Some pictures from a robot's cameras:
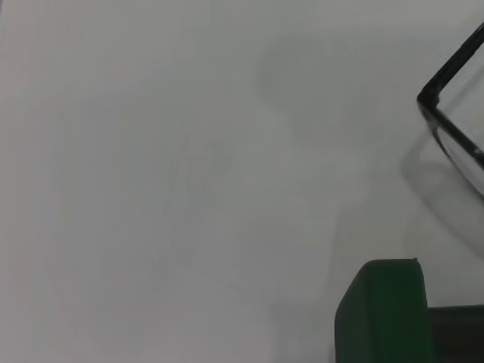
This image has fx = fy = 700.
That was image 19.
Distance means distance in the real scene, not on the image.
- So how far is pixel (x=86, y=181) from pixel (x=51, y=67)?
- 8.1 cm
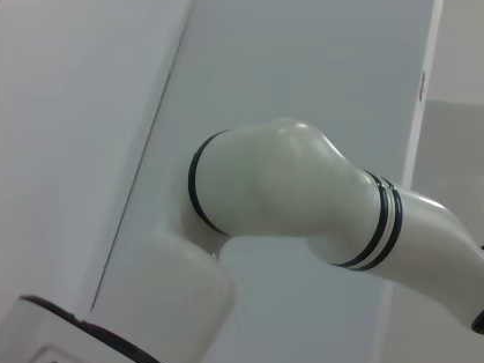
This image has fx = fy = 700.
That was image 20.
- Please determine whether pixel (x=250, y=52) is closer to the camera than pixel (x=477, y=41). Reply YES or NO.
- YES
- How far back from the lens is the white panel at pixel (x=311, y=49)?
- 104.2 cm
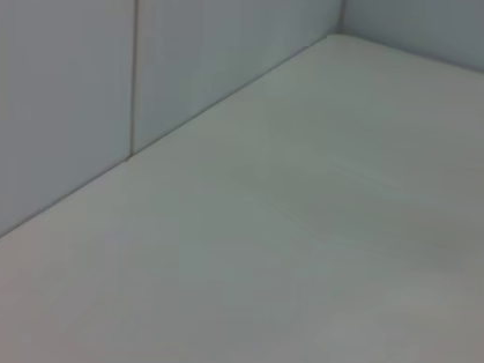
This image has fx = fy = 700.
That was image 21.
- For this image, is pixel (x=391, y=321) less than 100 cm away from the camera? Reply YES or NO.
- YES
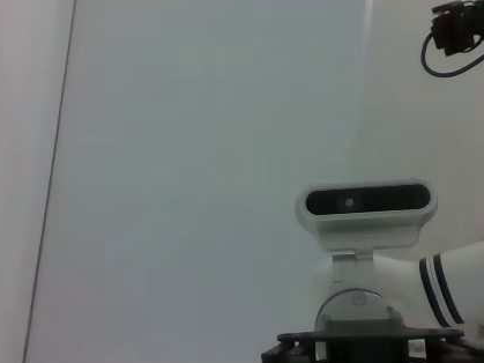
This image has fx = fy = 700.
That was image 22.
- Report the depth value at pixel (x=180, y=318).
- 85.3 cm
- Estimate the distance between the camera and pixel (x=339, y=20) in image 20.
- 105.7 cm
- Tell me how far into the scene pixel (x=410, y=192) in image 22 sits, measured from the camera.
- 47.6 cm
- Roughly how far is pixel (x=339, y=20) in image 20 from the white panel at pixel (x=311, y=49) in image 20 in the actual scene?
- 6.4 cm
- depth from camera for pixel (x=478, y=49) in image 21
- 68.4 cm
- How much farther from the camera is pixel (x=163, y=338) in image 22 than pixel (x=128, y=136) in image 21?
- 37.1 cm
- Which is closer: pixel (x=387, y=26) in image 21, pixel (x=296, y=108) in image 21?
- pixel (x=296, y=108) in image 21
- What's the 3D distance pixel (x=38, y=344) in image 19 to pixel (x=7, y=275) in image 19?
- 4.5 cm
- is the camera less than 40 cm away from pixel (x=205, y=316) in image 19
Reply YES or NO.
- YES
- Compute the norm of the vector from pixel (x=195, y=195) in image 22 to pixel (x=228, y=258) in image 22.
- 8.7 cm
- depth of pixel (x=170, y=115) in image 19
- 37.4 cm
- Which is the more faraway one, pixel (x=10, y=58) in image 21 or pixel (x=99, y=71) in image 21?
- pixel (x=99, y=71) in image 21
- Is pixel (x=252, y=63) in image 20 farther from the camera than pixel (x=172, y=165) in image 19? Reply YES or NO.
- YES
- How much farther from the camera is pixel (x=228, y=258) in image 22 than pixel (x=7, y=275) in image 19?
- 46.8 cm
